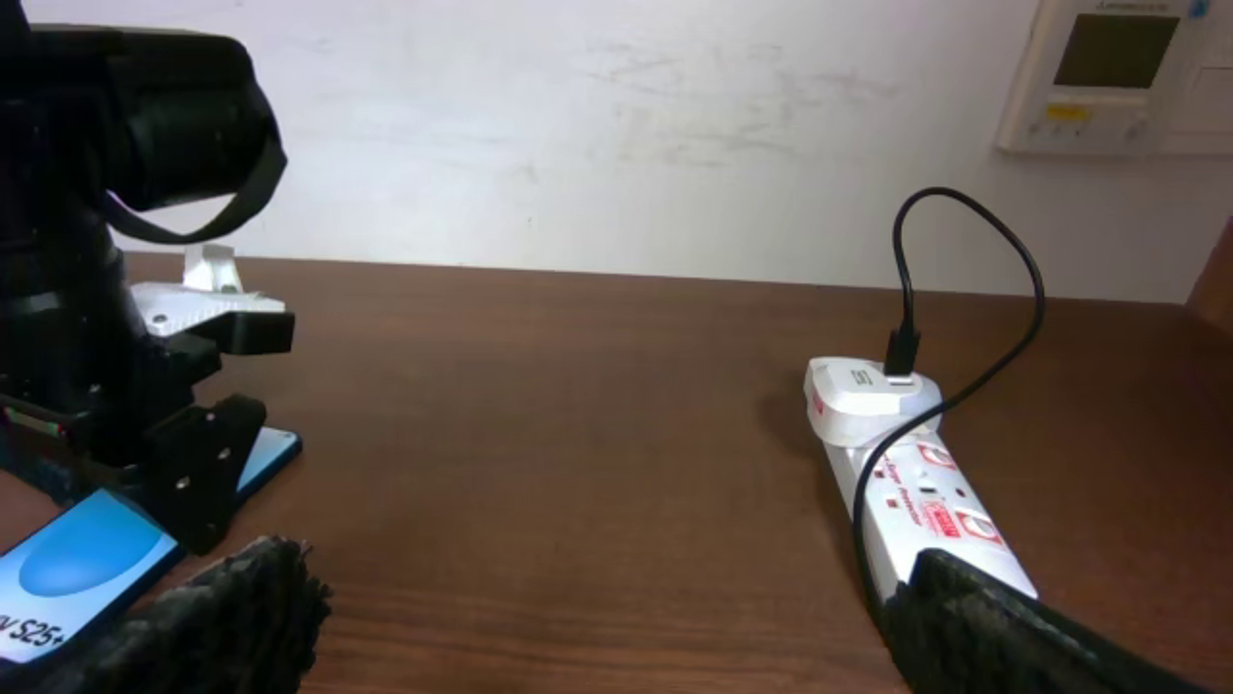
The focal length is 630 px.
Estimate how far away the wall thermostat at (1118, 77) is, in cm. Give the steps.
Actual span: about 13.7 cm
Edge pixels: (1018, 77), (1189, 77)
Span in pixels = 1189 - 1018 = 171 px
Distance = focal length * actual span / span in pixels = 630 * 13.7 / 171 = 50.5 cm
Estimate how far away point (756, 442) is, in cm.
39.9
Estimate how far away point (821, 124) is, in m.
0.552
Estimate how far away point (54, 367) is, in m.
0.237
